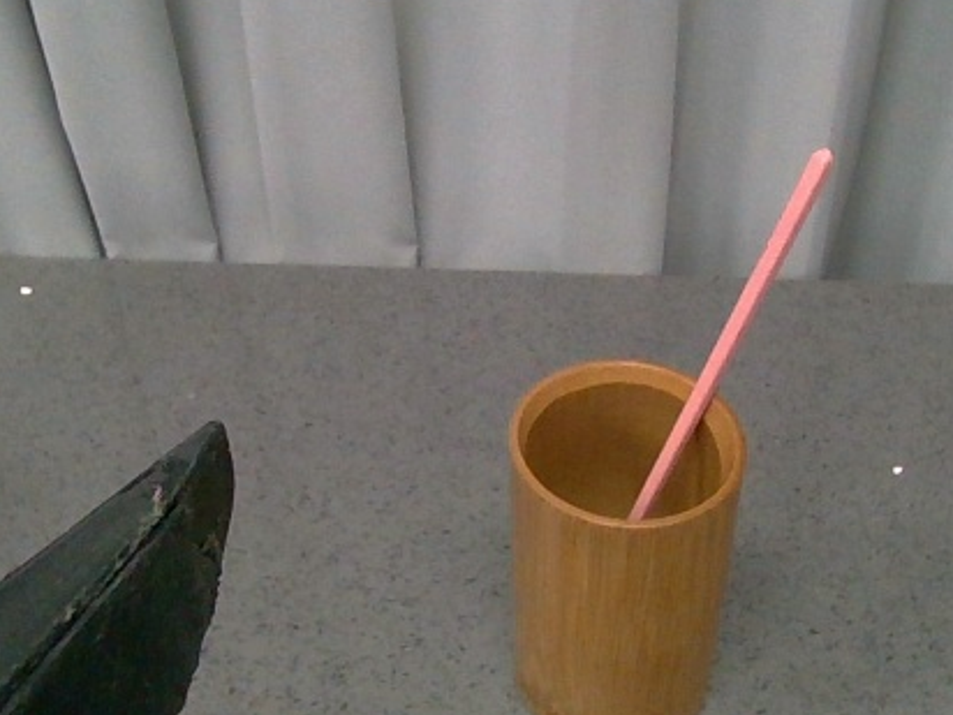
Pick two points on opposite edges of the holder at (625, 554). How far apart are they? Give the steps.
Actual span ≈ 7.4 cm
Opposite edges: (514, 557), (729, 557)
Span in the image = 729 - 514 = 215 px
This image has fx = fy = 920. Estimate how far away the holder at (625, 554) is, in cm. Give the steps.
Depth = focal length × actual span / span in the image = 920 × 7.4 / 215 = 31.7 cm
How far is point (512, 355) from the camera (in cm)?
55.9
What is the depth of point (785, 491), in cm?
46.6
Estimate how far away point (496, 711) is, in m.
0.367
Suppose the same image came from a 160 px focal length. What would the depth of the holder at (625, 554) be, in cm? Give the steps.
Depth = focal length × actual span / span in the image = 160 × 7.4 / 215 = 5.5 cm
